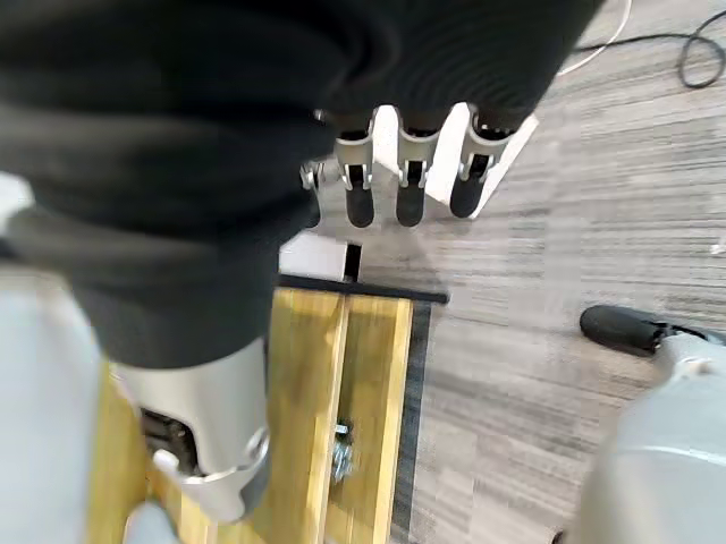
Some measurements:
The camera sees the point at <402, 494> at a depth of 31 in.
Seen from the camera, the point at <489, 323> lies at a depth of 27 in.
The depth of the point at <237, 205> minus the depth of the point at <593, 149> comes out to -21 in.
